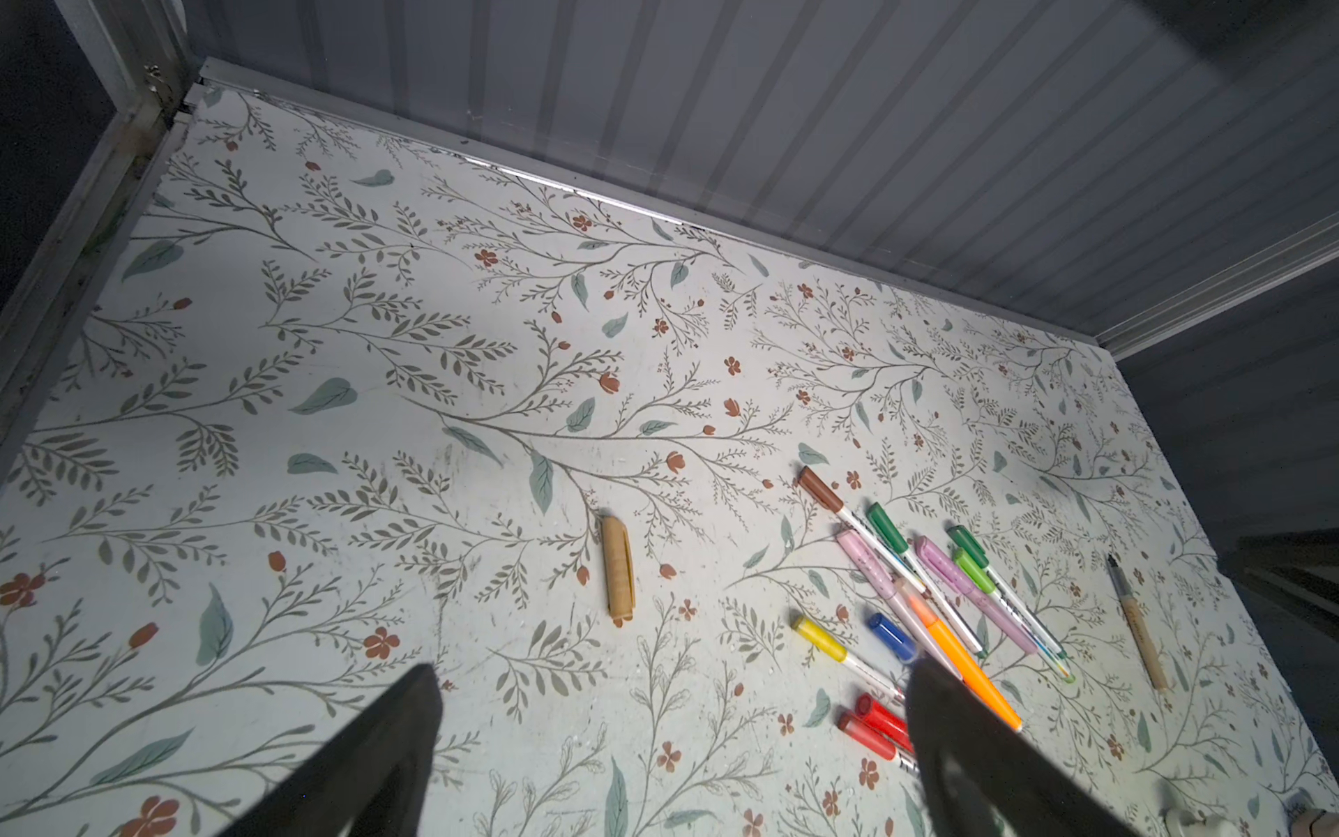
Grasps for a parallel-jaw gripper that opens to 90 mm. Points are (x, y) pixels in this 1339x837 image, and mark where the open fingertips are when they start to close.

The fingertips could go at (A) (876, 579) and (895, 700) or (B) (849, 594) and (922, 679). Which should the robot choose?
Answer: B

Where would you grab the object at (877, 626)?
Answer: [[877, 659], [893, 616]]

